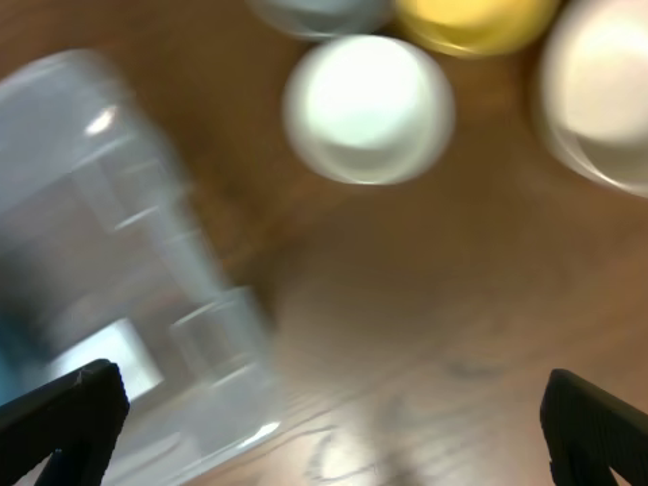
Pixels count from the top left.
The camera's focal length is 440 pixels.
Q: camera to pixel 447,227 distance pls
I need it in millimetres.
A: 399 millimetres
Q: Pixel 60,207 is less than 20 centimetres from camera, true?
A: no
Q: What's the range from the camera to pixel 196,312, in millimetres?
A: 408 millimetres
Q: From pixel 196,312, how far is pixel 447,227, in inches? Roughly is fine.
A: 10 inches
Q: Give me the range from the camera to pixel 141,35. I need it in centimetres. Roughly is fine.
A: 39 centimetres
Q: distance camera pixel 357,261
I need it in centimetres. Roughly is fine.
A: 40 centimetres
